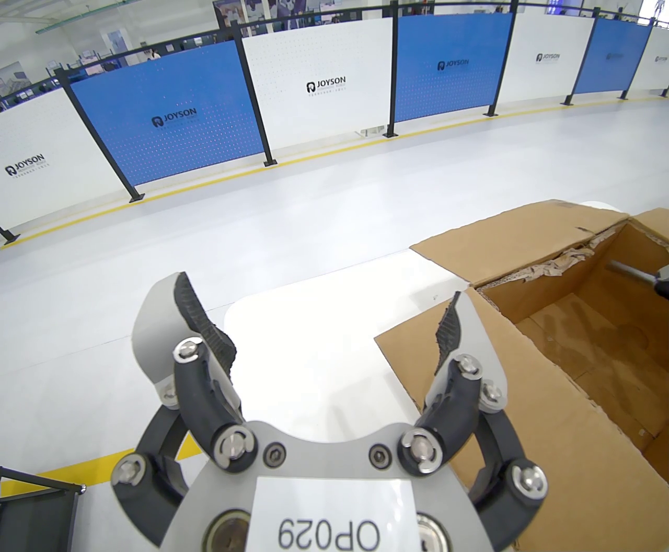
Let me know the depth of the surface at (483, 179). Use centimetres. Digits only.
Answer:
206.3
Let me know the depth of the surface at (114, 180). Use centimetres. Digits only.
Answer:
230.7
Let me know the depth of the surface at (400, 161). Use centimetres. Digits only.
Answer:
243.8
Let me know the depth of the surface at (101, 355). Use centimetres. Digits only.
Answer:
118.0
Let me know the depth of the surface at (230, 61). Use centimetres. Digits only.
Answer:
201.5
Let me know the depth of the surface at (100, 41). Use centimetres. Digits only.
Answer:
429.4
